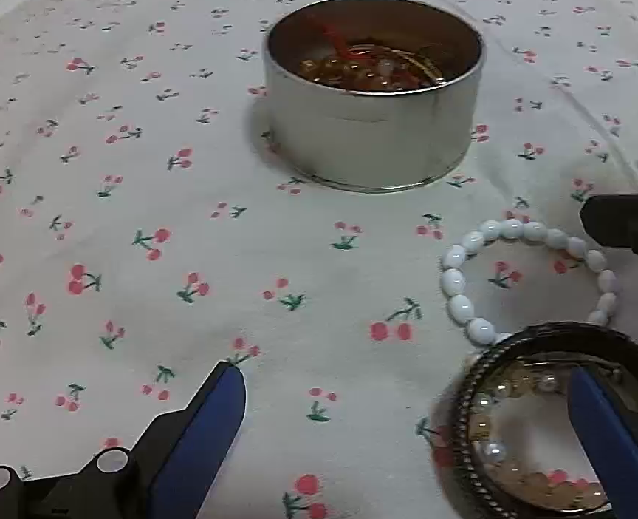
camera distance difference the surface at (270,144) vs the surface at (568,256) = 4.3 centimetres
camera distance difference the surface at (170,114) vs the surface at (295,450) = 8.9 centimetres
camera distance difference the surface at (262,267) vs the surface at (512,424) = 3.6 centimetres
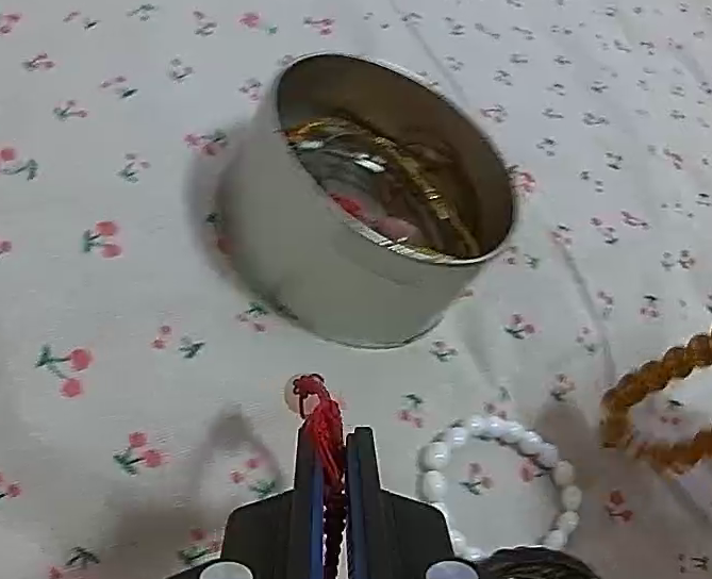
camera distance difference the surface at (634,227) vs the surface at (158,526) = 16.3 centimetres
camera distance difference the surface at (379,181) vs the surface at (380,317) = 5.5 centimetres
